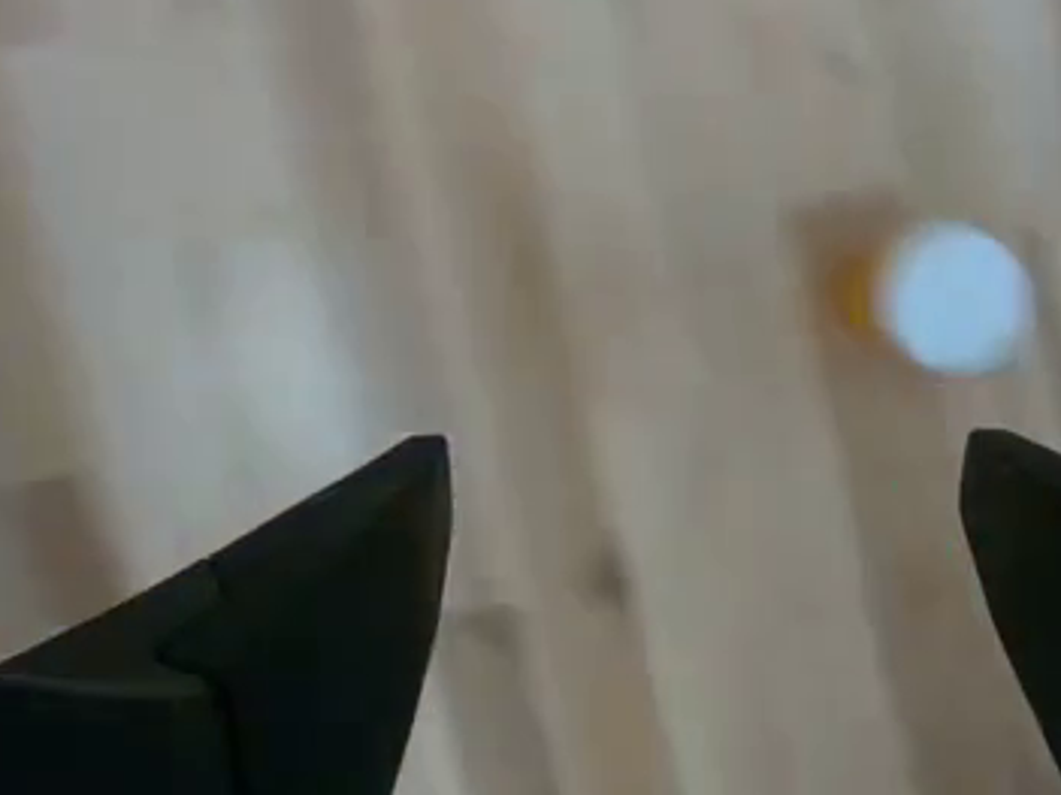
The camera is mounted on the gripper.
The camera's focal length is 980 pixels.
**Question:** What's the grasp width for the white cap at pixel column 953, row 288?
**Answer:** 5.1 cm.

